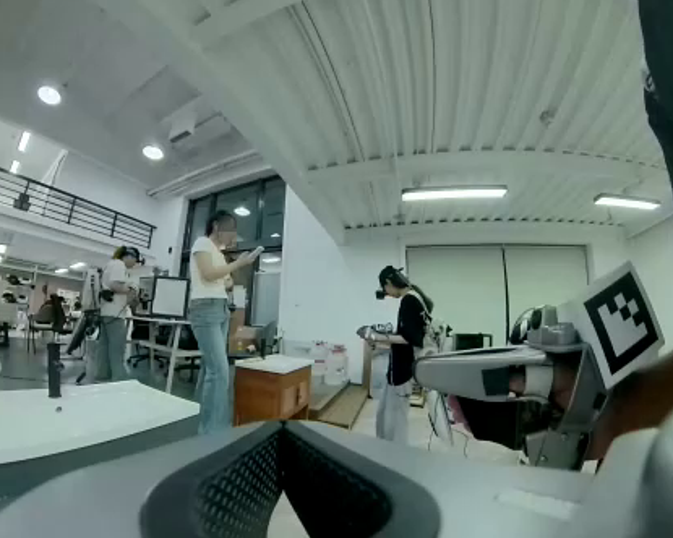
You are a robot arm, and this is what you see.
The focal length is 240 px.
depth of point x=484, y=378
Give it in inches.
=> 6.5in
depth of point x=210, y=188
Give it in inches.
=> 230.1in
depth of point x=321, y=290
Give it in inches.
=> 176.7in
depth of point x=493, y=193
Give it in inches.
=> 102.8in
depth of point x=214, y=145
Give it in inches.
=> 205.6in
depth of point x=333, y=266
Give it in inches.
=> 179.0in
